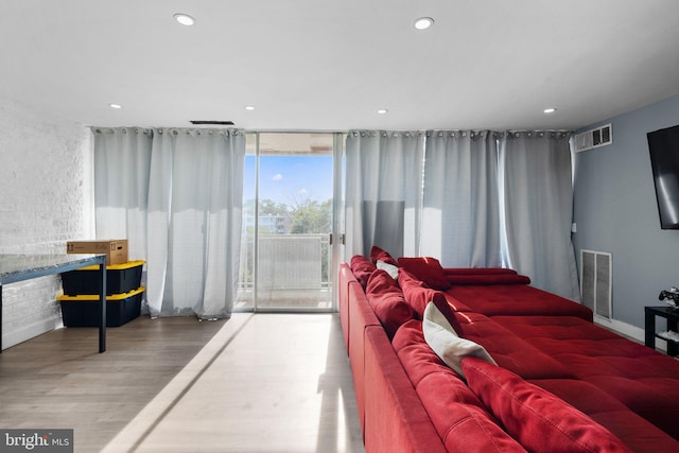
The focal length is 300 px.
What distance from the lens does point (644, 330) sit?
2998 mm

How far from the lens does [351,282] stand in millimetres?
2537

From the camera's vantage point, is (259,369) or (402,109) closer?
(259,369)

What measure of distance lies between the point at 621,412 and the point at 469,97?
2.53 m

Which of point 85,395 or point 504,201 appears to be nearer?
point 85,395

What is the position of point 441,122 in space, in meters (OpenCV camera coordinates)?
(1.21, -1.23, 3.57)

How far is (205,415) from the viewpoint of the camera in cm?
196

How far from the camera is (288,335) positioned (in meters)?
3.24

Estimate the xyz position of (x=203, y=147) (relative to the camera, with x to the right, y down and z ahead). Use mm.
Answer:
(-1745, -1005, 3875)

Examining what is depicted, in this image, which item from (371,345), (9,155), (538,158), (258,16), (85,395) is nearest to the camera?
(371,345)

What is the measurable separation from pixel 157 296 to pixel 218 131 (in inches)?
87.8

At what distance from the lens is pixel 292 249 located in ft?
13.6

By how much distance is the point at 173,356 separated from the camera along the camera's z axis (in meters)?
2.74

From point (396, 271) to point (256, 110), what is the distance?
218cm

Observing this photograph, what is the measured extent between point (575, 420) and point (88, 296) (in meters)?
4.31

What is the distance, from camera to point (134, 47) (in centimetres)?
203

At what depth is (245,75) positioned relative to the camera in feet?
7.97

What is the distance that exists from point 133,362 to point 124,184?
2280 millimetres

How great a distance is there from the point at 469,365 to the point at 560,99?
3013 mm

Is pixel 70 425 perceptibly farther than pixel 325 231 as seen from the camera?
No

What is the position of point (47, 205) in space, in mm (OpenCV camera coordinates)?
(-3172, -230, 3285)

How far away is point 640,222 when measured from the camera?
10.2 feet

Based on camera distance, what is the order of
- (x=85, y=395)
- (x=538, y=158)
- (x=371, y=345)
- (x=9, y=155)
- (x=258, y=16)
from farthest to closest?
(x=538, y=158)
(x=9, y=155)
(x=85, y=395)
(x=258, y=16)
(x=371, y=345)
